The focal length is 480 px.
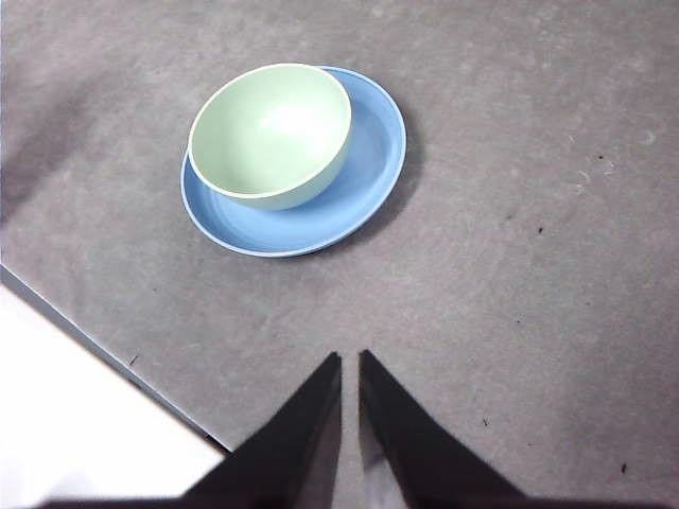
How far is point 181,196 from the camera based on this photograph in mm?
447

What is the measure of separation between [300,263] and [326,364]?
0.908ft

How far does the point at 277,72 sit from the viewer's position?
1.368 ft

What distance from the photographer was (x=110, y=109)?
0.518 metres

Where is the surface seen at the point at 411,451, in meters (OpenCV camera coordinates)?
(0.010, 0.032, 0.076)

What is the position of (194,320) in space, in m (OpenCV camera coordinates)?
(-0.123, 0.054, 0.383)

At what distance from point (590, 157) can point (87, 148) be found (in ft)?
1.565

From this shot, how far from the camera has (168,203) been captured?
44.5 cm

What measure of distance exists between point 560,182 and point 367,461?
33.0cm

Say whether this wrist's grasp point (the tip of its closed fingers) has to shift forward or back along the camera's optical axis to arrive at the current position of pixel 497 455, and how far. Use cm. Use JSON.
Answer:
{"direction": "forward", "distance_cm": 17.7}

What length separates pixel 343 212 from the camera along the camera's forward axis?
39.4cm

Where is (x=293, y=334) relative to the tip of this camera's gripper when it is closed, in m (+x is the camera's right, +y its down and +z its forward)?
(-0.042, 0.032, 0.238)

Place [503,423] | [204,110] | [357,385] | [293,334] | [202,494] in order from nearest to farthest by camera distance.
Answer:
[202,494]
[503,423]
[357,385]
[293,334]
[204,110]

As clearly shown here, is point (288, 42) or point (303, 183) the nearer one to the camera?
point (303, 183)

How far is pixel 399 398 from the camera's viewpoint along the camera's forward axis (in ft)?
0.311

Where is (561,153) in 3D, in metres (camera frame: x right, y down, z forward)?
(0.173, -0.081, 0.390)

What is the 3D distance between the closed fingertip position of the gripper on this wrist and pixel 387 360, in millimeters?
222

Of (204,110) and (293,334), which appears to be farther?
(204,110)

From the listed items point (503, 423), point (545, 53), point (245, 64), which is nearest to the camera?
point (503, 423)

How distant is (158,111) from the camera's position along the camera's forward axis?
503 mm

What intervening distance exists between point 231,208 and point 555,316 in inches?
10.71

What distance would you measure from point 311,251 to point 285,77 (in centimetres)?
15.6

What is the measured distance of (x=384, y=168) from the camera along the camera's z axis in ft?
1.329

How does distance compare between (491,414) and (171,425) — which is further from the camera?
(171,425)

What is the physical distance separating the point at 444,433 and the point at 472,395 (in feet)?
0.832

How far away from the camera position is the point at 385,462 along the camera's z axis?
0.082 meters

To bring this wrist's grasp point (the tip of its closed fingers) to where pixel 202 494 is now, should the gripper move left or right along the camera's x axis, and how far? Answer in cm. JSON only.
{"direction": "left", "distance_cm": 2.1}
